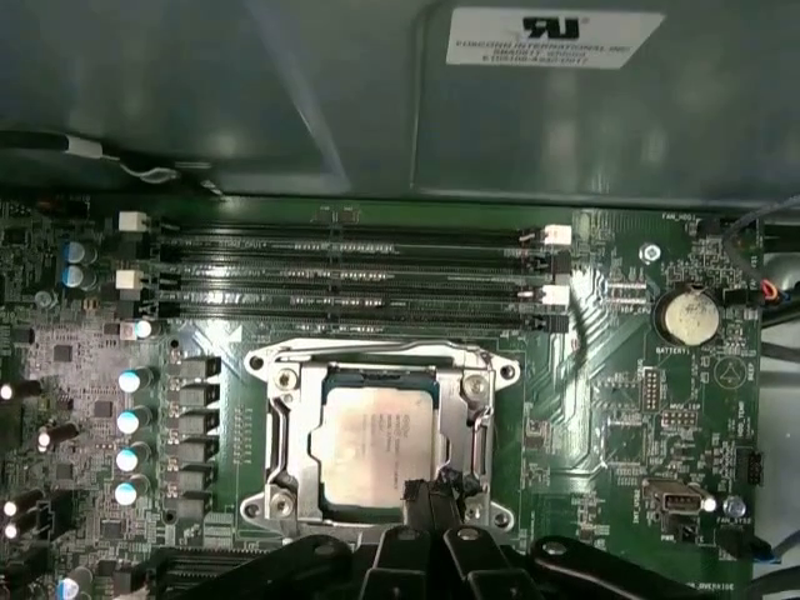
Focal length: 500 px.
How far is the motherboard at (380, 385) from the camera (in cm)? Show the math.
Actual span ~ 12.2 cm
Opposite edges: (380, 200), (380, 526)
Span in pixels = 526 - 200 = 326 px
Depth = focal length * actual span / span in pixels = 500 * 12.2 / 326 = 18.7 cm
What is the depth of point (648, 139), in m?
0.122
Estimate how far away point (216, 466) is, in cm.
19.0
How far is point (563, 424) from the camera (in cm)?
18.9
